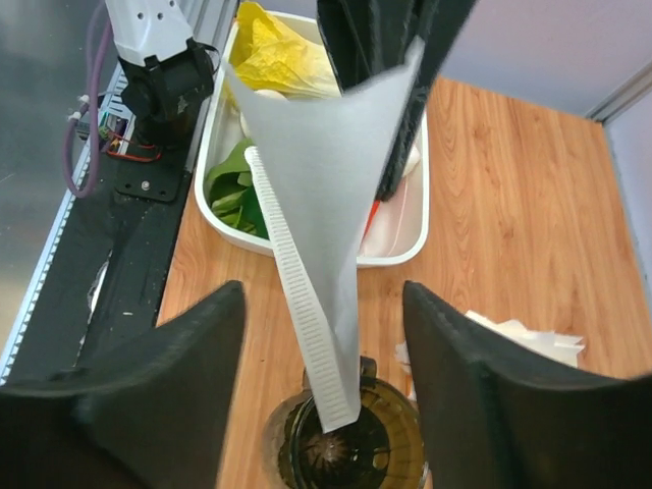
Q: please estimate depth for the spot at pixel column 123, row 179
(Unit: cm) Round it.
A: 52 cm.
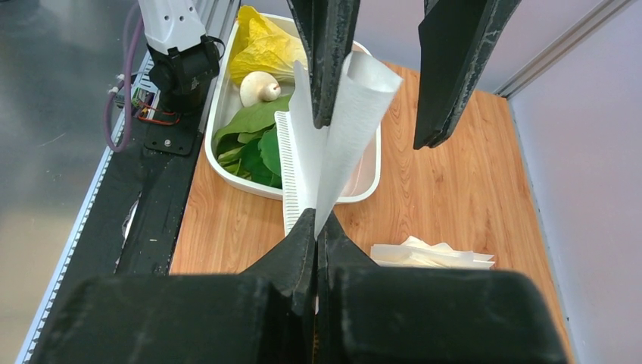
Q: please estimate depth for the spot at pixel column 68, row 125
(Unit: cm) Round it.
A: 48 cm.
